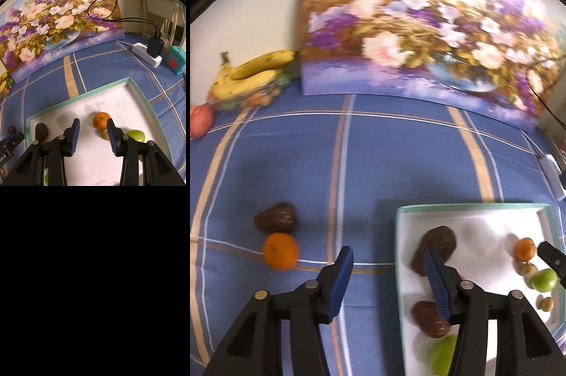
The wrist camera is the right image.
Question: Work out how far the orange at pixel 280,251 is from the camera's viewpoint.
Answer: I'd estimate 14.2 centimetres.

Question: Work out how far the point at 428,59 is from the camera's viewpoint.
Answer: I'd estimate 25.6 centimetres.

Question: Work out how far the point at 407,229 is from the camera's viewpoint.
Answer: I'd estimate 19.2 centimetres.

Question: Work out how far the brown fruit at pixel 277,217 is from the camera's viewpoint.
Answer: I'd estimate 15.9 centimetres.

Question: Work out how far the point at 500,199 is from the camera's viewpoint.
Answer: I'd estimate 22.9 centimetres.

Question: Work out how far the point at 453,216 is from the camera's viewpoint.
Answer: I'd estimate 20.2 centimetres.

